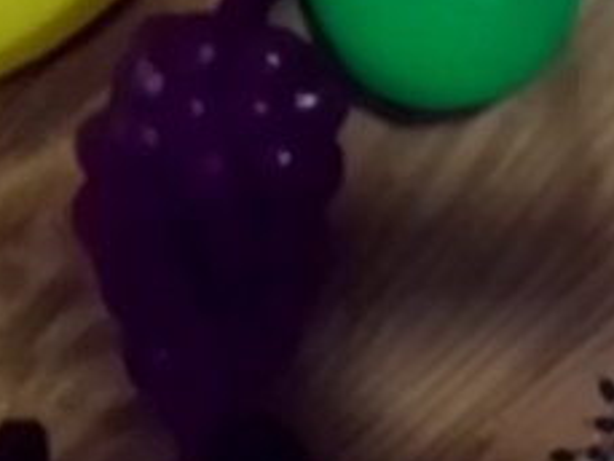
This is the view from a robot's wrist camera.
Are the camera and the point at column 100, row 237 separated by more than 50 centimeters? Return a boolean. false
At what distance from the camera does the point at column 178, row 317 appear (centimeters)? I'd estimate 25.9 centimeters.
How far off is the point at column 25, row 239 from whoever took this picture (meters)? It's about 0.311 meters away.
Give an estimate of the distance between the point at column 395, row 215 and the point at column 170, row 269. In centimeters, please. It's about 7.6 centimeters.
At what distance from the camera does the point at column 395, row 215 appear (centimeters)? I'd say 30.1 centimeters.
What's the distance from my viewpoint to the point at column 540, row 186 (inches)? Looks like 11.6 inches.
